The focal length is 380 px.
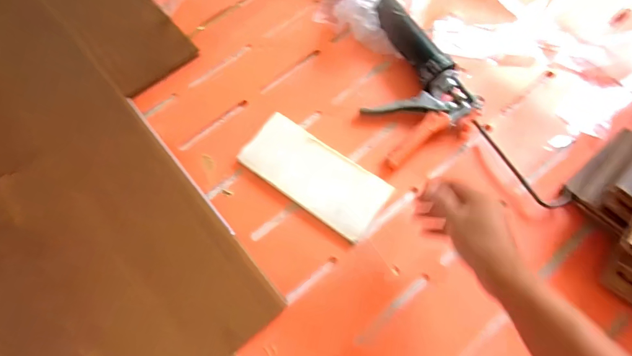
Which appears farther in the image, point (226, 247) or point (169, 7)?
point (169, 7)

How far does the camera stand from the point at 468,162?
1.900 feet

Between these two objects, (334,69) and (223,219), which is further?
(334,69)

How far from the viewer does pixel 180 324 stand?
50.1 centimetres

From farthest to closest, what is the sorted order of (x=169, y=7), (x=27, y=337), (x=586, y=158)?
(x=169, y=7), (x=586, y=158), (x=27, y=337)

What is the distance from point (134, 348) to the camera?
19.23 inches

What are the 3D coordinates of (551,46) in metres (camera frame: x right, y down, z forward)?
(0.401, -0.223, 0.646)

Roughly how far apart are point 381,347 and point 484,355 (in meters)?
0.13

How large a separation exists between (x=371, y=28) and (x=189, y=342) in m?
0.55

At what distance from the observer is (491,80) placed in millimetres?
638

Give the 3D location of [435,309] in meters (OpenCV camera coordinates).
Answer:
(0.159, 0.175, 0.506)

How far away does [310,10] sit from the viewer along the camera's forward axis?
0.71 m

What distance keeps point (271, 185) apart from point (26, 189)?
374mm

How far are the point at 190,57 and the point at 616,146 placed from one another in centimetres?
69.1

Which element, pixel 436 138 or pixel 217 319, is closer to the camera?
pixel 217 319

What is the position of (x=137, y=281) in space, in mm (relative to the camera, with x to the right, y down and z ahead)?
(-246, 142, 524)

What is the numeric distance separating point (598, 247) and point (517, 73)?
0.30 m

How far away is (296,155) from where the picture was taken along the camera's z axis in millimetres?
588

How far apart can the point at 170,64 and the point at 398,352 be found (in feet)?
1.92

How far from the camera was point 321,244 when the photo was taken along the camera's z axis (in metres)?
0.55

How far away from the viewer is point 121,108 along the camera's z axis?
2.033 feet

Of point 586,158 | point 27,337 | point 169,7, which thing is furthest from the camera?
point 169,7

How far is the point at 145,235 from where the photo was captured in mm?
546
